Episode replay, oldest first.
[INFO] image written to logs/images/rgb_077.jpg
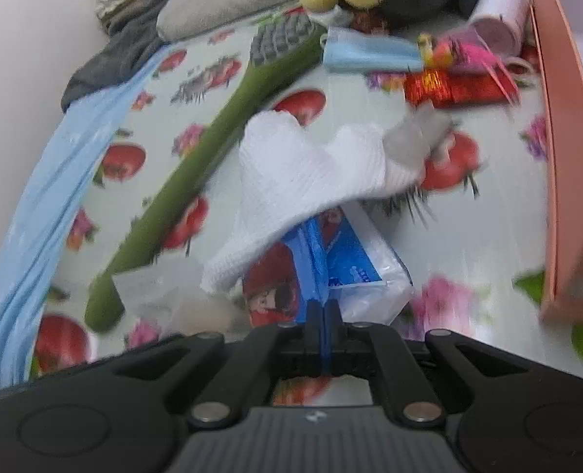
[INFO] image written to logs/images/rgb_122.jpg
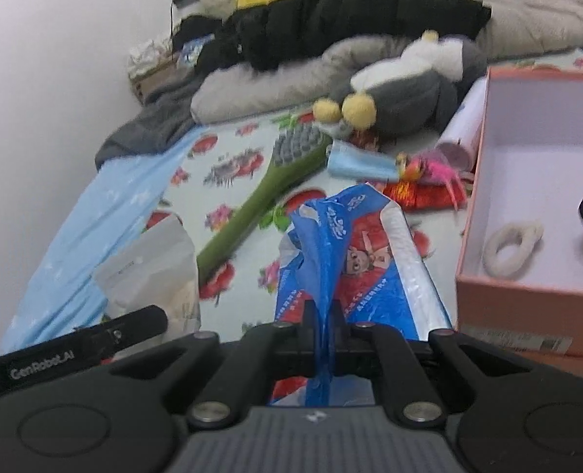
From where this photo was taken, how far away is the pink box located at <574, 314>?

0.177 m.

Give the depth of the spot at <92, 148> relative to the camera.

1.585 m.

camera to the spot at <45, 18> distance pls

1.206 m.

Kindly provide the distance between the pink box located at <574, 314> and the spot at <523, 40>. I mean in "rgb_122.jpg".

0.674 m.

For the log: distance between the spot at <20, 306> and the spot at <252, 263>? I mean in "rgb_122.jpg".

0.634 m.

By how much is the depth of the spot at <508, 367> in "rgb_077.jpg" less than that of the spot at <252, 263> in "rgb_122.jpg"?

0.411 m.

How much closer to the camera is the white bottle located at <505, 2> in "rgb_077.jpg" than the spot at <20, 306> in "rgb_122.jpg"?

0.408 m.

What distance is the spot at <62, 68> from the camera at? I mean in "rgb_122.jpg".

1.361 m.

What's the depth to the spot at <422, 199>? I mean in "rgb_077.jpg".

0.258 m.

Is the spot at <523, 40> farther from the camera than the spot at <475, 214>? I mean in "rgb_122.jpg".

Yes.

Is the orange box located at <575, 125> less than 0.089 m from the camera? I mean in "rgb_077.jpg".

No.

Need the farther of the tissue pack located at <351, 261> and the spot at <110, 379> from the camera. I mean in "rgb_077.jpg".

The tissue pack located at <351, 261>.

